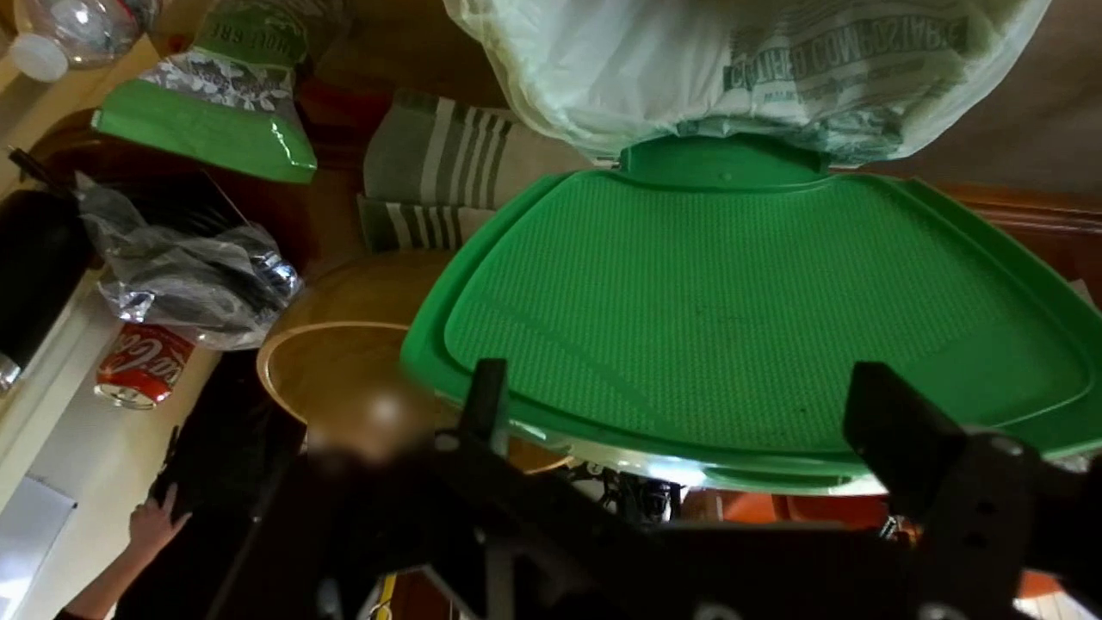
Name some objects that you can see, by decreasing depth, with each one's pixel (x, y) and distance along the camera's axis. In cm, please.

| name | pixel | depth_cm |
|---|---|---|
| red soda can | [142, 368] | 58.6 |
| wooden bowl | [331, 360] | 58.2 |
| clear plastic bag | [225, 290] | 52.1 |
| striped cloth towel | [436, 170] | 47.8 |
| green snack bag | [226, 101] | 42.6 |
| clear plastic bag | [852, 82] | 32.1 |
| green plastic lid | [696, 309] | 29.3 |

